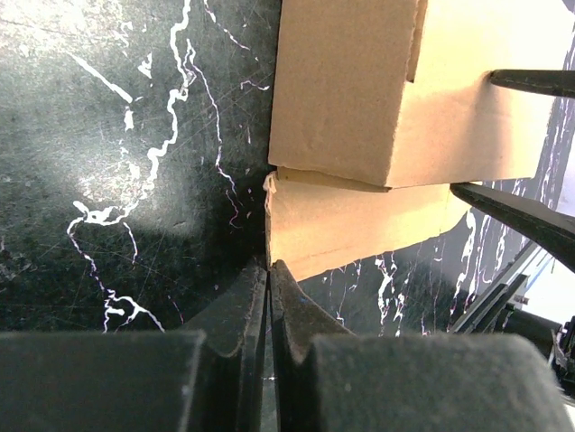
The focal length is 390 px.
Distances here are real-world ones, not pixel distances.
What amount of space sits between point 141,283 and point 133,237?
1.6 centimetres

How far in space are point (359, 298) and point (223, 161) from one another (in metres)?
0.131

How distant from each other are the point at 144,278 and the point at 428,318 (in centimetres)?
26.0

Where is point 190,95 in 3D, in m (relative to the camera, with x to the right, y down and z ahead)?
(-0.030, -0.037, 0.119)

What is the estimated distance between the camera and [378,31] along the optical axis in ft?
0.372

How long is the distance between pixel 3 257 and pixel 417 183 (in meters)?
0.121

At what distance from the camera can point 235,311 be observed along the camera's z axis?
9.2 cm

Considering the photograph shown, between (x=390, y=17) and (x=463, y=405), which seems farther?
(x=390, y=17)

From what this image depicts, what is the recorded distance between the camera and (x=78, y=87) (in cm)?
9.6

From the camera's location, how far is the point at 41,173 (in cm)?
9.4

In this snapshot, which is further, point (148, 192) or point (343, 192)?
point (343, 192)

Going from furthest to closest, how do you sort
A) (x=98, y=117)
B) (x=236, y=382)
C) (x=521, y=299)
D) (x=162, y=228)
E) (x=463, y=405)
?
(x=521, y=299), (x=162, y=228), (x=98, y=117), (x=236, y=382), (x=463, y=405)

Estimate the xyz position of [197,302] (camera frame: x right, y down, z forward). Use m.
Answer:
(-0.033, 0.031, 0.139)

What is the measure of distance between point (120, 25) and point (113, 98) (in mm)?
19

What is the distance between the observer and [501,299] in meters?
0.467

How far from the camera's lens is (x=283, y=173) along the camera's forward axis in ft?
0.501

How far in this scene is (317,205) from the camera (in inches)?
6.88

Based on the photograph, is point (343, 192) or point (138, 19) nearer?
point (138, 19)

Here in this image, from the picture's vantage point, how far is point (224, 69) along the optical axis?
4.94 inches

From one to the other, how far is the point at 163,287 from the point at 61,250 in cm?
3.6

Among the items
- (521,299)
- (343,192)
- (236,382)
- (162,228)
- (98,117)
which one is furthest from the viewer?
(521,299)

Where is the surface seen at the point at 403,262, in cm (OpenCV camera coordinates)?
(7.6, 3.1, 25.8)

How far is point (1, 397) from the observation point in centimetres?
2.9
